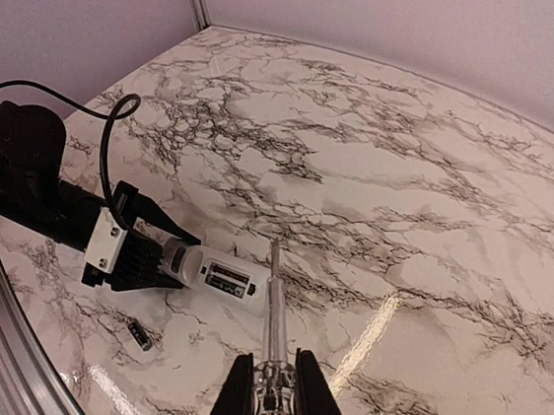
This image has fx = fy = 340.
I want the one farther from the camera, point column 244, row 41 or point column 433, row 247.
[A] point column 433, row 247
[B] point column 244, row 41
Answer: [B]
Next, the distance between point column 383, row 274 and point column 118, row 206.
[A] 266 mm
[B] 167 mm
[C] 105 mm
[D] 424 mm
Answer: [A]
Tell me the distance from the camera to point column 383, row 274.
[A] 219 mm
[B] 336 mm
[C] 143 mm
Answer: [B]
Is the camera more than 200 mm away from point column 118, row 206?
[A] No
[B] Yes
Answer: [B]
